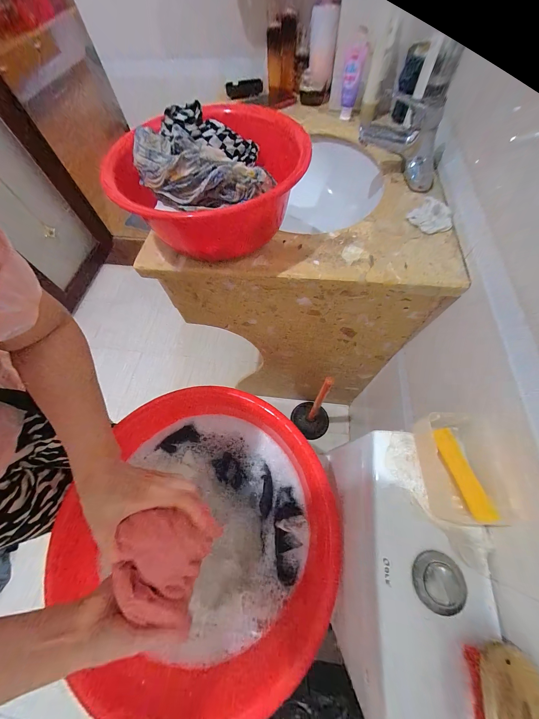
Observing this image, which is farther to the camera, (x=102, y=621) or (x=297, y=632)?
(x=297, y=632)

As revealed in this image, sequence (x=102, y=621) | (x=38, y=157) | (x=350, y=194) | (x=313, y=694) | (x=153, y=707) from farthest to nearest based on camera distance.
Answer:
(x=38, y=157) → (x=350, y=194) → (x=313, y=694) → (x=153, y=707) → (x=102, y=621)

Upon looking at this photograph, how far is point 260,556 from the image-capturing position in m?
0.50

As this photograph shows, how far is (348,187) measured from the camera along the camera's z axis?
0.66m

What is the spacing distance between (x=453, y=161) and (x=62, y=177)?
1753mm

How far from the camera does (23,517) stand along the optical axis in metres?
0.47

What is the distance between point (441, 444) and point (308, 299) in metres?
0.33

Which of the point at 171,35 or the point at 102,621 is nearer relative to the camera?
the point at 102,621

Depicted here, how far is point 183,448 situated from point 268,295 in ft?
1.34

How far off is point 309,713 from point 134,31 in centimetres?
163.4

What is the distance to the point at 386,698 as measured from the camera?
0.29 m

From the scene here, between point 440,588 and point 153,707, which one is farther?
point 153,707

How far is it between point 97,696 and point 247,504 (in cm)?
33.4

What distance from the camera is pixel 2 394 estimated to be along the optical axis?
38.6cm

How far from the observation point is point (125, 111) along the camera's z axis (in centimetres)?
88.3

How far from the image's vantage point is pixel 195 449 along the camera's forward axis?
1.944ft

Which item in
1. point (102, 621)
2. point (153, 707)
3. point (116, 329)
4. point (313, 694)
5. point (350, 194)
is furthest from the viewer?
point (116, 329)

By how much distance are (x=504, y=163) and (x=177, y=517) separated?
0.77 m

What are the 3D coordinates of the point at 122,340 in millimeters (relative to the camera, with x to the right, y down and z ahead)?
(-1127, -142, 1898)

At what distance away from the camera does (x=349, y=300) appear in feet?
1.60

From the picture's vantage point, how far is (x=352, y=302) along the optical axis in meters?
0.49

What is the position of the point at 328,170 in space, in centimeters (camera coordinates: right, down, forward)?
(15.2, -48.4, 63.4)

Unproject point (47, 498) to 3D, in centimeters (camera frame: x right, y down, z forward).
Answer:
(-46.1, 28.8, 51.3)
